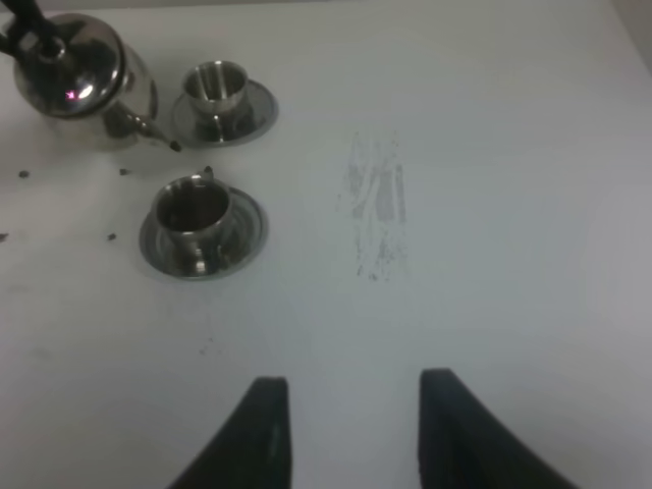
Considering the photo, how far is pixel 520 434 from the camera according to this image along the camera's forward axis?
1.205 feet

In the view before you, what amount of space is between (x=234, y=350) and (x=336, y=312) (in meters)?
0.074

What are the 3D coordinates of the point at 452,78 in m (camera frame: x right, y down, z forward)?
(0.124, -0.163, 0.593)

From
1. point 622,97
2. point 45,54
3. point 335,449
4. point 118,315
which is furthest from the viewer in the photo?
point 622,97

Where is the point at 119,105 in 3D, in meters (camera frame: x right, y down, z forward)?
(-0.140, -0.098, 0.425)

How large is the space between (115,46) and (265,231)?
0.541 ft

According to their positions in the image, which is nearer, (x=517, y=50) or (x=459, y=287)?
(x=459, y=287)

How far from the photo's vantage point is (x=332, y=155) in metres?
0.530

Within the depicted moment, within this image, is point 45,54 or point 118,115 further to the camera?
point 118,115

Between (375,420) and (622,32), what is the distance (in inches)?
19.58

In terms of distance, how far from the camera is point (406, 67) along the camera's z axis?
1.992 ft

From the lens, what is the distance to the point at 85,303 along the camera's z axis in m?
0.438

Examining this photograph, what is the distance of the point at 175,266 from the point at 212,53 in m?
0.284

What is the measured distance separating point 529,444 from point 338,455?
0.112 m

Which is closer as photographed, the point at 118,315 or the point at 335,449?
the point at 335,449

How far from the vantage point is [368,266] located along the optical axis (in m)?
0.451

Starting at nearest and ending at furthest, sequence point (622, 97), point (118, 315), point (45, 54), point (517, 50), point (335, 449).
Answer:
point (335, 449), point (45, 54), point (118, 315), point (622, 97), point (517, 50)

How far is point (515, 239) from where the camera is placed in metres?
0.462

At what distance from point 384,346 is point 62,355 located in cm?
21.4

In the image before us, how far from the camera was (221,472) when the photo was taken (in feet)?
0.273

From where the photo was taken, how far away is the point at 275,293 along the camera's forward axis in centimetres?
43.7

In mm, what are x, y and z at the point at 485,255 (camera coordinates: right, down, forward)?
(119, 5, 454)

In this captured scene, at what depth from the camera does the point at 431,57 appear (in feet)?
2.025
